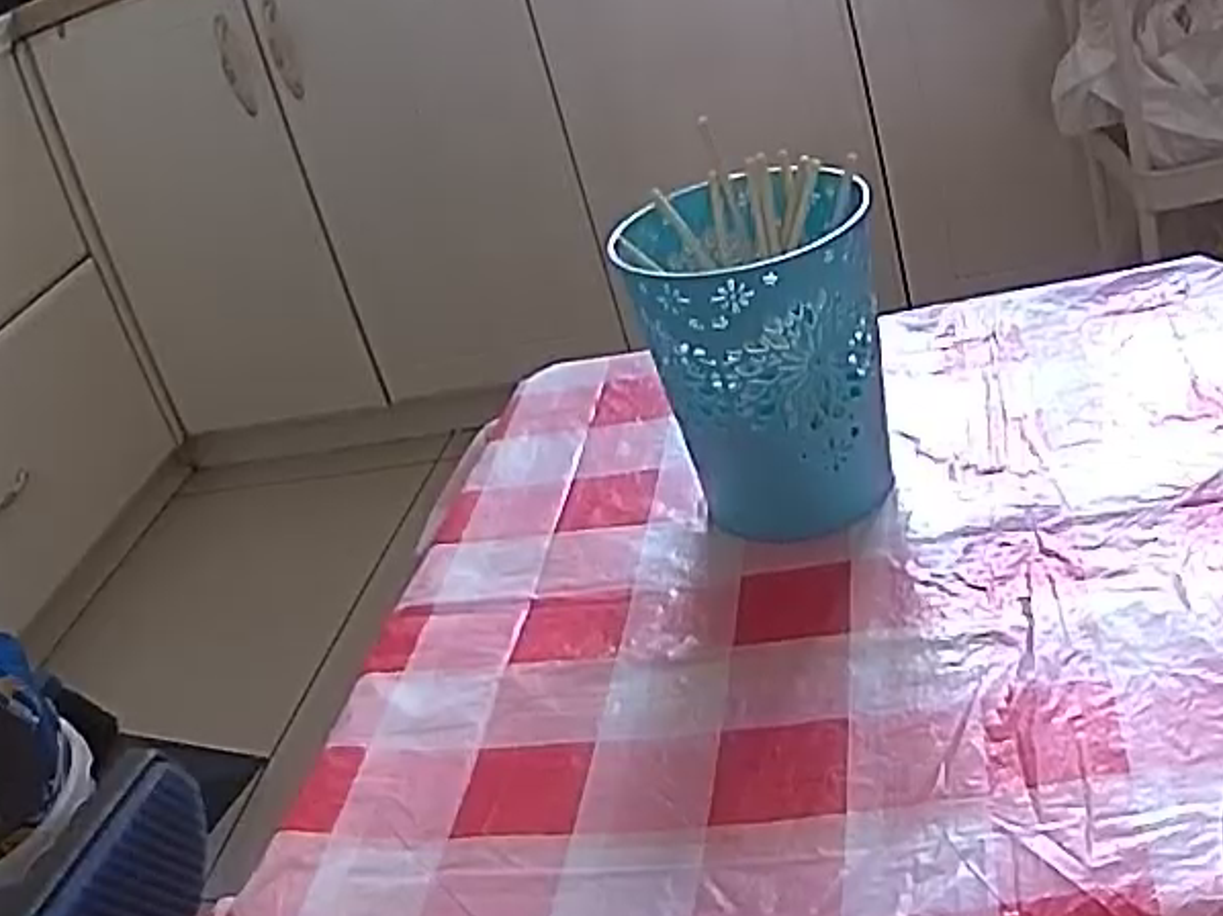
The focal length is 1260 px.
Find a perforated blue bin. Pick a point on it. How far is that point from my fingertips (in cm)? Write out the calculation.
Where the fingertips would meet: at (727, 757), depth: about 12.9 cm
Perforated blue bin: at (769, 348), depth: about 58.6 cm
Ahead = object depth - fingertip depth = 58.6 - 12.9 = 45.7 cm
Right of the fingertips: about 2.4 cm
Down from the fingertips: about -6.5 cm
Distance = sqrt(ahead^2 + right^2 + down^2) = sqrt(45.7^2 + 2.4^2 + (-6.5)^2) = 46.2 cm
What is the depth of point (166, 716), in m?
1.365
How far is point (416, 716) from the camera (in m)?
0.579
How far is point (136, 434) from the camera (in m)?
1.752
